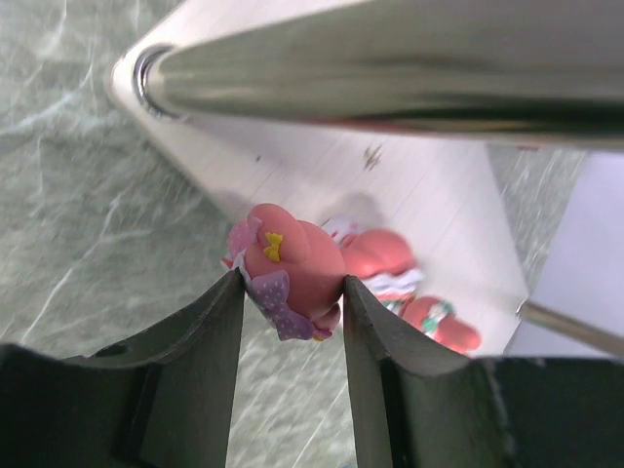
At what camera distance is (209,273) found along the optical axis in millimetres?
268

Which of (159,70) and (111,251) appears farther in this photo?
(111,251)

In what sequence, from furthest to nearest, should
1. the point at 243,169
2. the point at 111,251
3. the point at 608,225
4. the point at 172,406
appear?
the point at 608,225 > the point at 111,251 > the point at 243,169 > the point at 172,406

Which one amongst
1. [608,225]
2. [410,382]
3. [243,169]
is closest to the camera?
[410,382]

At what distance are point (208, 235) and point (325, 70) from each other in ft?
0.67

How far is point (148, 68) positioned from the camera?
14.9 cm

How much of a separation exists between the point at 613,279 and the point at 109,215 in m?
0.76

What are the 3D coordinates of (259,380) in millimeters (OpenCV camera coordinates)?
(-43, 123, 325)

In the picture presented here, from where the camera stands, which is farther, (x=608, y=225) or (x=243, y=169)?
(x=608, y=225)

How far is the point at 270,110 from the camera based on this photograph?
0.09m

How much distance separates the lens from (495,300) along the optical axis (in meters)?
0.43

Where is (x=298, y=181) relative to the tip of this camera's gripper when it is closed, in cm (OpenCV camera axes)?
(-0.1, -4.8, 6.5)

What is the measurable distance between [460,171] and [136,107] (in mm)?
251

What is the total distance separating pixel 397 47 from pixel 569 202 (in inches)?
30.39

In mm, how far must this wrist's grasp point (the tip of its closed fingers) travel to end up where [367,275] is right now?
57

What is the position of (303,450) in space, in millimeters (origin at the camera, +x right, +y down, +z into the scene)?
(-7, 220, 388)

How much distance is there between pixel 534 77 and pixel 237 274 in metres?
0.11

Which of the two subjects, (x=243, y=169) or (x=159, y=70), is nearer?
(x=159, y=70)

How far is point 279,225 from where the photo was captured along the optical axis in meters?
0.14

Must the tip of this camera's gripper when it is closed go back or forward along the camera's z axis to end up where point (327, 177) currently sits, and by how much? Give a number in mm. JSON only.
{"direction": "forward", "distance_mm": 77}

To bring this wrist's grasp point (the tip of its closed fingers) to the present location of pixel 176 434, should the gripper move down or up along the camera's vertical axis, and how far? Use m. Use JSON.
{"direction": "down", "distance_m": 0.020}

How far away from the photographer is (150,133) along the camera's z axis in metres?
0.16

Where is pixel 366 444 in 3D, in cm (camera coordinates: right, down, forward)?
(1.2, 4.4, 8.1)

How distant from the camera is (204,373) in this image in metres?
0.09

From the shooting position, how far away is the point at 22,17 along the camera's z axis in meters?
0.17

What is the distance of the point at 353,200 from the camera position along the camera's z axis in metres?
0.24
